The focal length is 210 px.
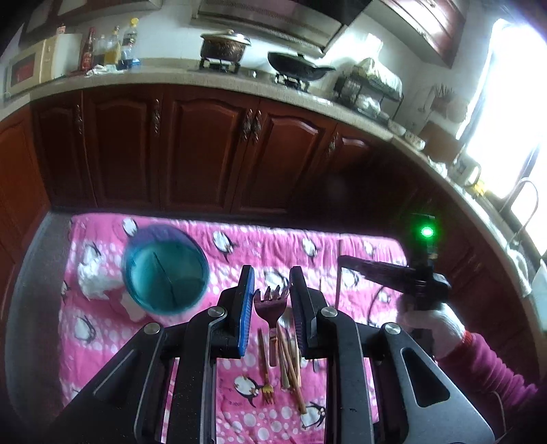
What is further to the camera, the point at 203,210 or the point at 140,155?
the point at 203,210

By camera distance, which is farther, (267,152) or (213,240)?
(267,152)

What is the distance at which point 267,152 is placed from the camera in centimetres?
97.0

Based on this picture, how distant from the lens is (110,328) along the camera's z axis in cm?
24.3

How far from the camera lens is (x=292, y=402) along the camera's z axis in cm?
25.2

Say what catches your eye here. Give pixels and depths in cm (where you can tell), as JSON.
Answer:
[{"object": "pink penguin cloth", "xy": [239, 246], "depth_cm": 41.8}, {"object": "metal fork", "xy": [270, 305], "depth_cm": 11.2}, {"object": "blue-rimmed cup", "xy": [165, 269], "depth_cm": 29.0}, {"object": "wok", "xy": [297, 65], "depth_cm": 80.6}, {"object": "pot", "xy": [224, 44]}, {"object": "small fork", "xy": [268, 392], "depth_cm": 25.9}]

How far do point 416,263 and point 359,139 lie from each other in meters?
1.00

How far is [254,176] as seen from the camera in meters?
1.05

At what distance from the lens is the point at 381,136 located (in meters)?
1.00

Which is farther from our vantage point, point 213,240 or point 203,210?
point 203,210

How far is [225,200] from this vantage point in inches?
44.21

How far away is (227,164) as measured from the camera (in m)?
0.97

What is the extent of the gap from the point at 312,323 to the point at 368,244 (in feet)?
1.73

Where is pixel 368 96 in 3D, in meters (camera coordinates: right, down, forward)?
(0.682, -0.885, 1.152)

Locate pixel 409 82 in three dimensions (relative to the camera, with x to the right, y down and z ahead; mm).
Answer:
(1196, -1221, 1210)

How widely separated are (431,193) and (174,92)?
1.24m

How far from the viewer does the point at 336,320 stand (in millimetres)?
74

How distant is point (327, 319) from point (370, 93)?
62.29 inches
